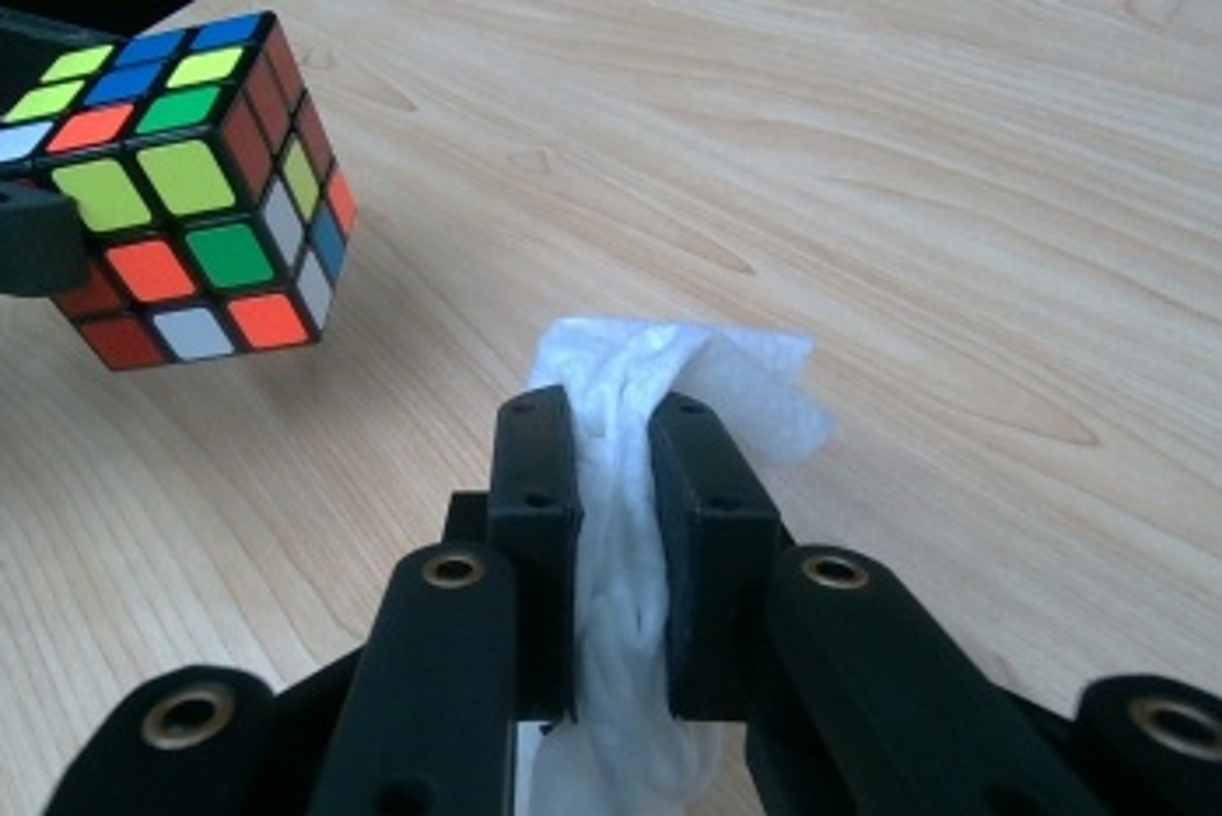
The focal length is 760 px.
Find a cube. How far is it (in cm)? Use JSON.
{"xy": [176, 187], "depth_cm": 14.7}
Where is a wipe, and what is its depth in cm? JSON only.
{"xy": [660, 376], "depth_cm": 10.5}
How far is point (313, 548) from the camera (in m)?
0.210
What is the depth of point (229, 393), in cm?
25.4
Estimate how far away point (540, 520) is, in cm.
7.4
